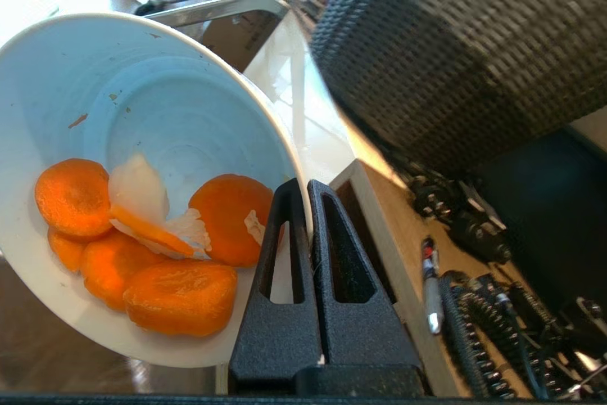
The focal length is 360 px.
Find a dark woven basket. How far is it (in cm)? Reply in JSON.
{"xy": [476, 68], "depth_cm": 39.6}
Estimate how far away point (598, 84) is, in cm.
39.7
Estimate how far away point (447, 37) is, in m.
0.397
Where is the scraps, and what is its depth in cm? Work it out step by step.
Pixel: (173, 292)
Edges: (126, 313), (158, 172)
Size in the image = √((158 − 126)² + (313 − 172)²) = 145 px
True size ≈ 6.3 cm
Depth = focal length × true size ÷ size in the image = 360 × 6.3 ÷ 145 = 15.6 cm
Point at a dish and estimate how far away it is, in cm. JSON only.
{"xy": [140, 102], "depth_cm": 15.7}
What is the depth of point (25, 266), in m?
0.147
